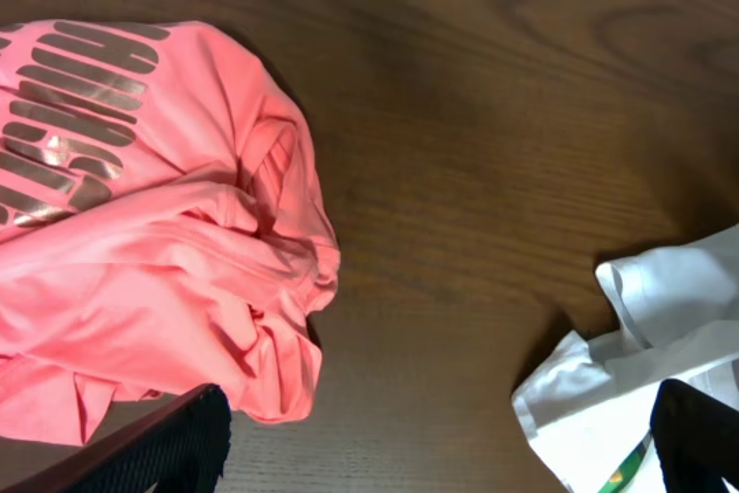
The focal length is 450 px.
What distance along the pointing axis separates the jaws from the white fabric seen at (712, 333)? Close to 7.6 inches.
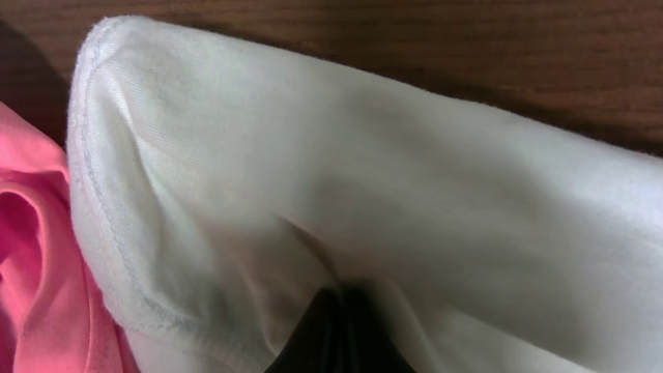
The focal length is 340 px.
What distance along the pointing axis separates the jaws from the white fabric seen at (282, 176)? Close to 1.0 inches.
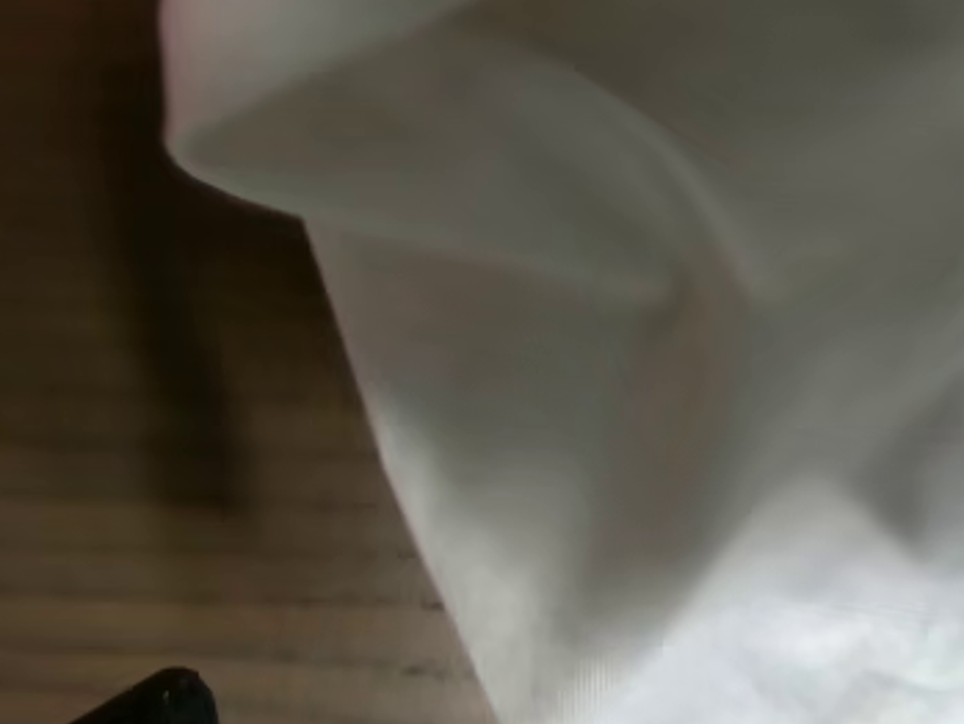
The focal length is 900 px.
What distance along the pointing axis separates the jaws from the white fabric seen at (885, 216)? Close to 1.5 inches.
